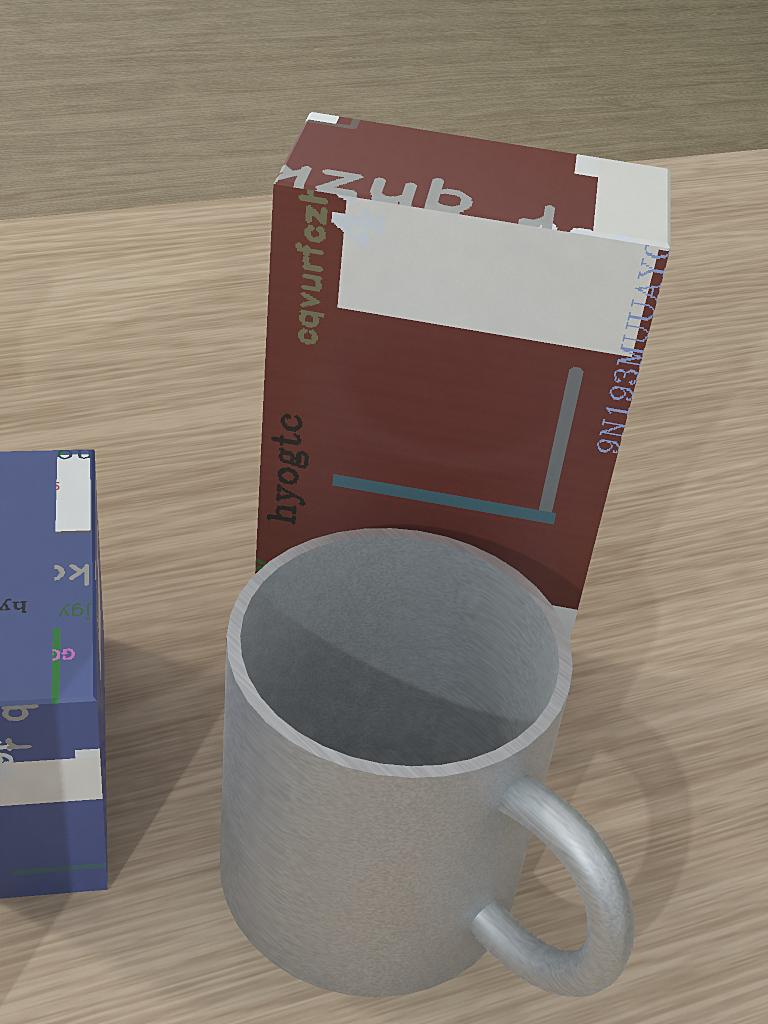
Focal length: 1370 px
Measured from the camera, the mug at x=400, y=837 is 29.1 centimetres away.
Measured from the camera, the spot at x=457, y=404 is 33.0 centimetres away.
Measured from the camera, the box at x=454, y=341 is 31.9 centimetres away.
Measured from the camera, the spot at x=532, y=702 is 33.3 centimetres away.
